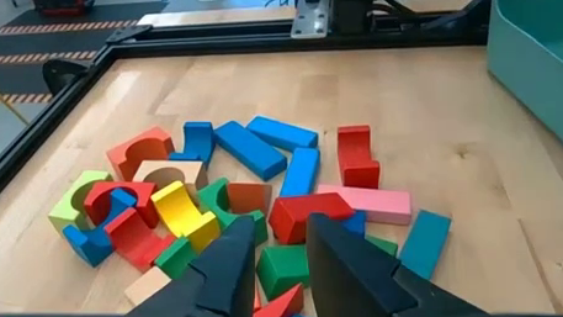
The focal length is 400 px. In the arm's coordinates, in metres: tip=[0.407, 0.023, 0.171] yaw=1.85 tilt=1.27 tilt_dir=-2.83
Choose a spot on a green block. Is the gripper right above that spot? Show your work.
Green block: at (175, 257)
Going straight down, the gripper lands: below the image
Gap right in the image ~ -0.079 m
Gap up in the image ~ 0.120 m
Image right, in the arm's axes = (cos(yaw), sin(yaw)) = (cos(1.85), sin(1.85)) = (-0.276, 0.961)
Image up, in the arm's axes = (-sin(yaw), cos(yaw)) = (-0.961, -0.276)
Move = gap right * image right + gap up * image up = -0.079 * (-0.276, 0.961) + 0.120 * (-0.961, -0.276) = (-0.094, -0.109) m
Goal = tip + move = (0.407, 0.023) + (-0.094, -0.109) = (0.313, -0.086) m
Distance to move = sqrt((-0.094)**2 + (-0.109)**2) = 0.144 m
Lined up (within 0.02 m)? 0.144 >= 0.02, so no
